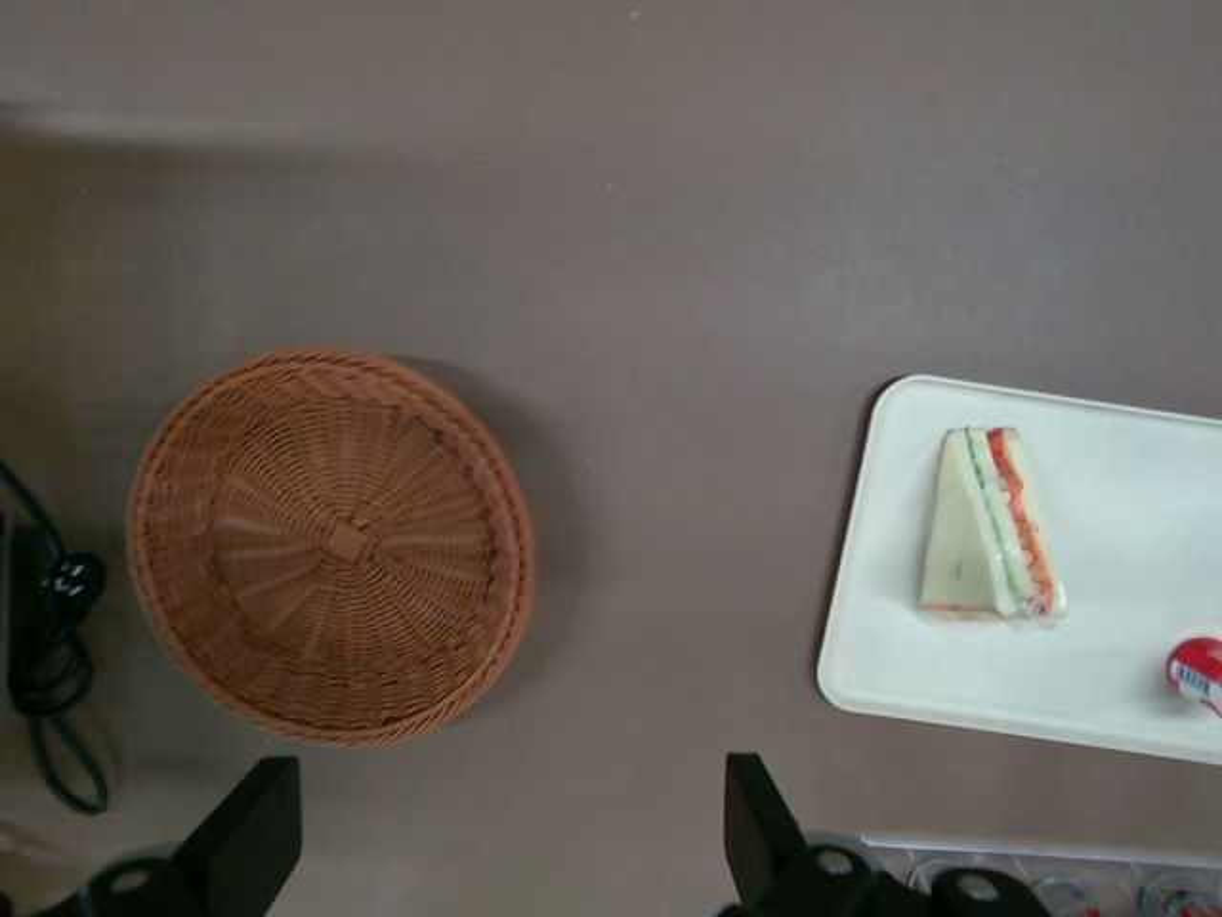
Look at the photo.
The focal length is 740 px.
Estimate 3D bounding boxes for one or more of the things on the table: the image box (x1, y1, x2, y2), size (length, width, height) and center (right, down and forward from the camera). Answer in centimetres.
1. brown wicker basket: [128, 350, 535, 745], [28.3, 28.0, 6.0], [-19.7, 6.5, 54.5] cm

